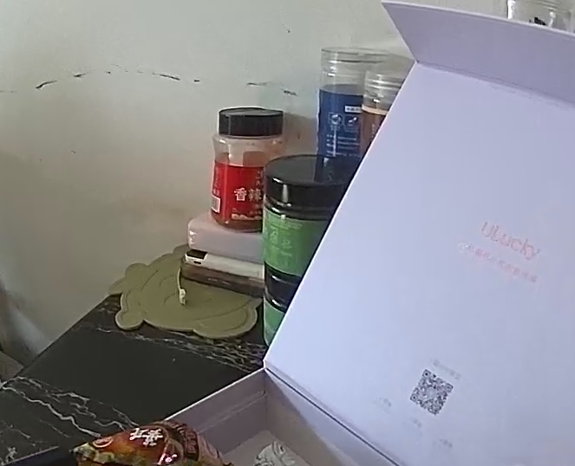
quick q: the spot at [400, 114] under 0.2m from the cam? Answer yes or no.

no

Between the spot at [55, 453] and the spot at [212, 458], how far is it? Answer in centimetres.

13.6cm

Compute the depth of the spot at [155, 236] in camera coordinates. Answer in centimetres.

63.4cm

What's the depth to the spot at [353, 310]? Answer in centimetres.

30.7cm

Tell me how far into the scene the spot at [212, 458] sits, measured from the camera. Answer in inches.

10.5in

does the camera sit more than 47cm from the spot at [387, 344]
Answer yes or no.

no

